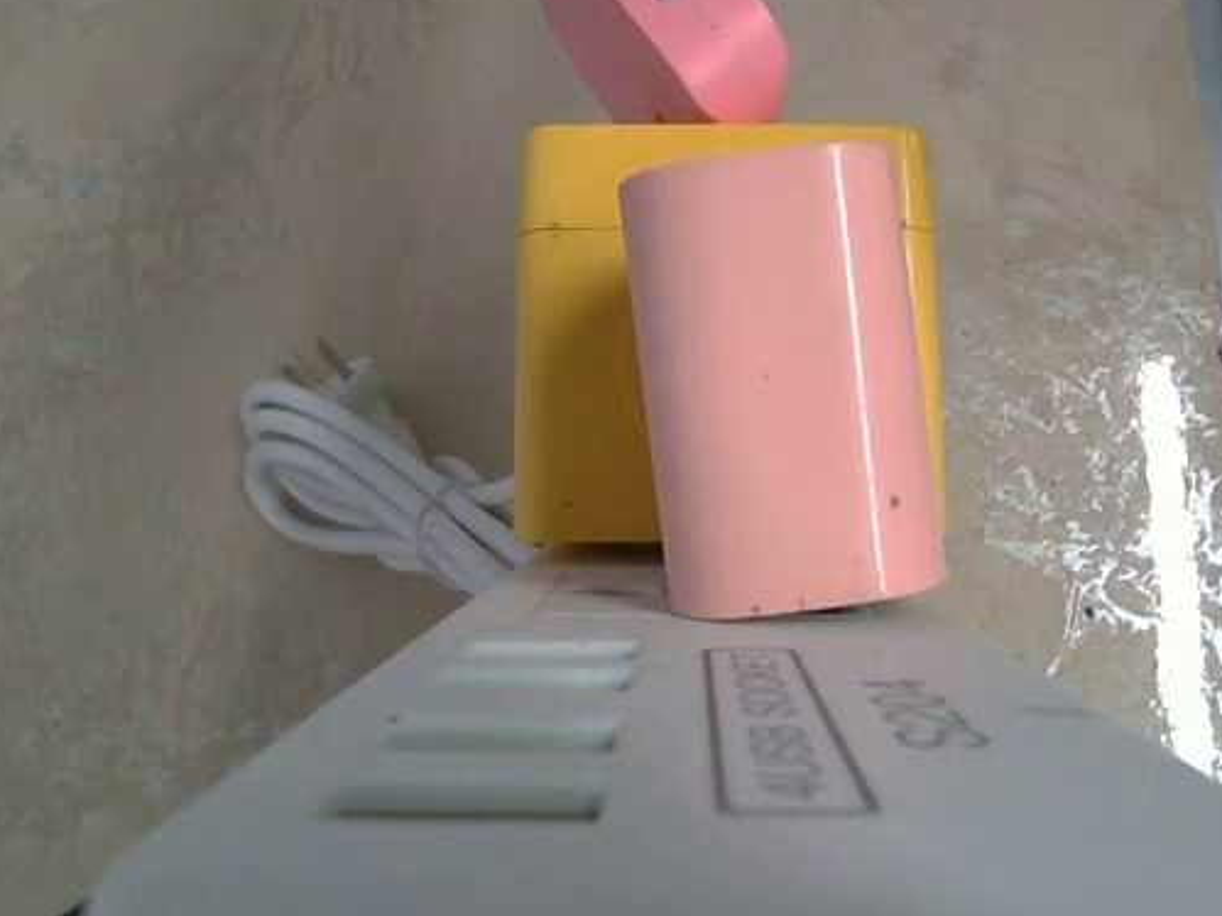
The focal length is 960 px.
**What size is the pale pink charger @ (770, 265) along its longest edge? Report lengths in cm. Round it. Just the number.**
4

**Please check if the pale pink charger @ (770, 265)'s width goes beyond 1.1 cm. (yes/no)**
yes

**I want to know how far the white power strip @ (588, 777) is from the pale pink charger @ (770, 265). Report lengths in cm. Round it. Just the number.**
5

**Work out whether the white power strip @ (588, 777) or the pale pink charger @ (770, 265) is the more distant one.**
pale pink charger

